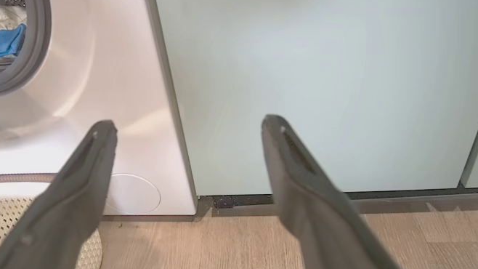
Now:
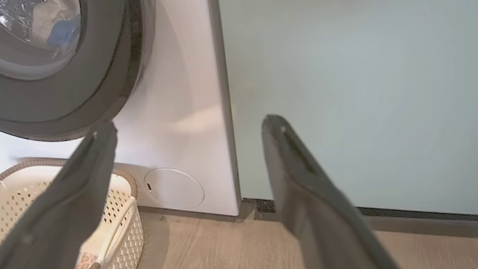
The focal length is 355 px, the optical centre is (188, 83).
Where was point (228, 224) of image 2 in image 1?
[187, 224]
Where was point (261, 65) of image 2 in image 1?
[203, 63]
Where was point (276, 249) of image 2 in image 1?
[234, 242]
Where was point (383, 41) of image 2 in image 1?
[313, 33]
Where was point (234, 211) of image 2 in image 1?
[191, 211]
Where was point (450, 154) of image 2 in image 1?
[383, 134]
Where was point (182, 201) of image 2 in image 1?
[139, 205]
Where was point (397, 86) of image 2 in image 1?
[329, 74]
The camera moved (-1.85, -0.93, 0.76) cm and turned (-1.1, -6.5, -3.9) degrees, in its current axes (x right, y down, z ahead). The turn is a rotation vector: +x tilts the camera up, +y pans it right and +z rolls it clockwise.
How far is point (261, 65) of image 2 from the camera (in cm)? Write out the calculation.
Same point in image 1: (203, 63)
Lens distortion: small
Corrected for the turn = (203, 63) rotated by (1.1, 6.5, 3.9) degrees = (245, 58)
Parallax in x = 245 - 261 = -16 px
Pixels from centre = 245 - 188 = 57 px
Depth = (focal length * move right - pixels from centre * move ahead) / parallax = (355 * (-1.85) - 57 * 0.76) / (-16) = (-656.75 - 43.32) / (-16) = -700.07 / (-16) = 43.8 cm
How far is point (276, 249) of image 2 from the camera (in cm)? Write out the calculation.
Same point in image 1: (234, 242)
Lens distortion: small
Corrected for the turn = (234, 242) rotated by (1.1, 6.5, 3.9) degrees = (264, 241)
Parallax in x = 264 - 276 = -12 px
Pixels from centre = 264 - 188 = 76 px
Depth = (focal length * move right - pixels from centre * move ahead) / parallax = (355 * (-1.85) - 76 * 0.76) / (-12) = (-656.75 - 57.76) / (-12) = -714.51 / (-12) = 59.5 cm
